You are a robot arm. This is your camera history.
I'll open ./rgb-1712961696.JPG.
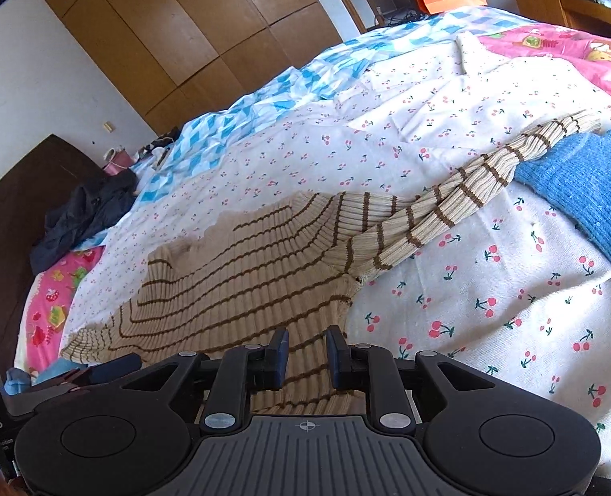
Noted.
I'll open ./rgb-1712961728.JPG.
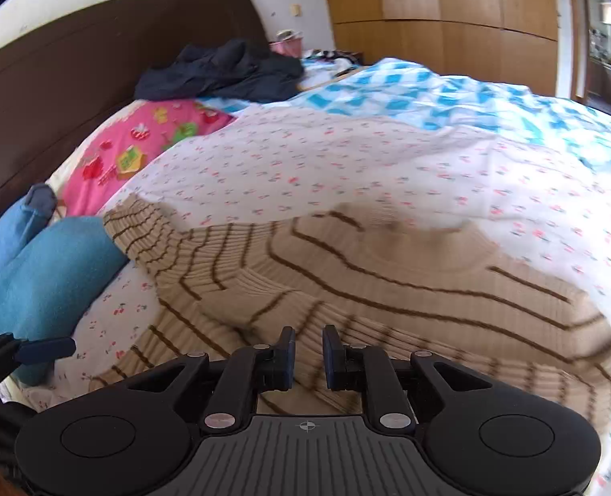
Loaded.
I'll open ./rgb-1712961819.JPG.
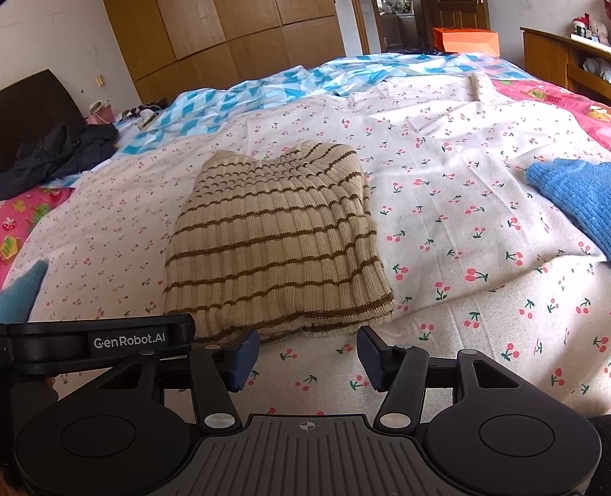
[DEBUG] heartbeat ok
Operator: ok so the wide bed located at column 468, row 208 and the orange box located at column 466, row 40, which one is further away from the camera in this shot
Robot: The orange box.
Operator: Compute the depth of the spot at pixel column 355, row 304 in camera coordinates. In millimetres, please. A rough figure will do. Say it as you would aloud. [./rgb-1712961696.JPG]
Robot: Two hundred fifty-four millimetres.
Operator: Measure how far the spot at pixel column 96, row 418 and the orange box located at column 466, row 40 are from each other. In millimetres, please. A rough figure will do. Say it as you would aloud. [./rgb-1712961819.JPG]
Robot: One thousand three hundred thirty-four millimetres.
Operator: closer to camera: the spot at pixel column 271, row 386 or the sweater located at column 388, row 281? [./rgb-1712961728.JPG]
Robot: The spot at pixel column 271, row 386.
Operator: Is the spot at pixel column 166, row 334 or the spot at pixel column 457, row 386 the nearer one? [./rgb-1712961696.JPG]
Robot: The spot at pixel column 457, row 386.
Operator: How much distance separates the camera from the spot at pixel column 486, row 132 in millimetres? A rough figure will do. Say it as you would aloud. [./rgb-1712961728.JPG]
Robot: Four hundred twenty-six millimetres.
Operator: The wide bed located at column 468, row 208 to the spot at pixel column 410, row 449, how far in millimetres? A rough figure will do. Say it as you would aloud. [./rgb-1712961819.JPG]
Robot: Two hundred fifty-one millimetres.
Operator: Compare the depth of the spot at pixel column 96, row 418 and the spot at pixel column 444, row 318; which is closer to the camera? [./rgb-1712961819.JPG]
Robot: The spot at pixel column 96, row 418.
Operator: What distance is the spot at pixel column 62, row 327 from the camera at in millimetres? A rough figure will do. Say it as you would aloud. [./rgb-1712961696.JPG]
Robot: Five hundred sixty-six millimetres.
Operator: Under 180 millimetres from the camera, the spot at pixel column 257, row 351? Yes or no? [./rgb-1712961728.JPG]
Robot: Yes.
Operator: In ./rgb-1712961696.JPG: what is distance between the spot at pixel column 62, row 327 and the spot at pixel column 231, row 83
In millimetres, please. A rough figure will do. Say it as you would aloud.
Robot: Two thousand fifty-nine millimetres.
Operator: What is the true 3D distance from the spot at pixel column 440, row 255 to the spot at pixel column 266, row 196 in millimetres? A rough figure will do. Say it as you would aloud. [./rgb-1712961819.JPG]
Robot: One hundred sixty millimetres.
